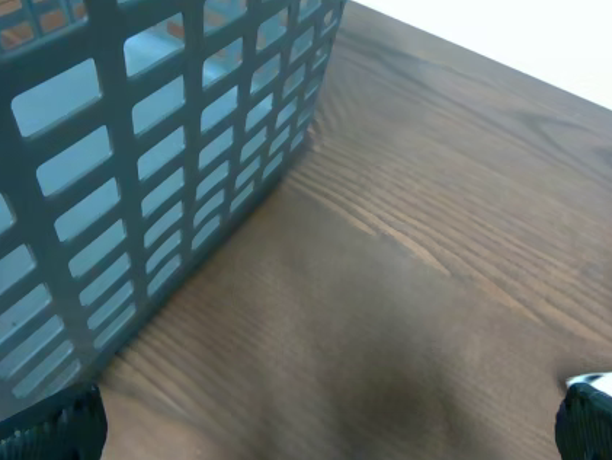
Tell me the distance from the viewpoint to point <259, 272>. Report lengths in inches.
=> I'd estimate 12.7 in.
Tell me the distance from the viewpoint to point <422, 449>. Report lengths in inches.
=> Point <422, 449> sits about 10.2 in away.
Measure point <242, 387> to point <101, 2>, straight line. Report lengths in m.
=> Straight line: 0.210 m.
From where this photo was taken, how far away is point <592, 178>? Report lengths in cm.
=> Approximately 43.7 cm.
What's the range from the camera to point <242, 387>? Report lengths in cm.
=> About 27.0 cm from the camera.
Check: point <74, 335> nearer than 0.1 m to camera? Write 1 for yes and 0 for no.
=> 0
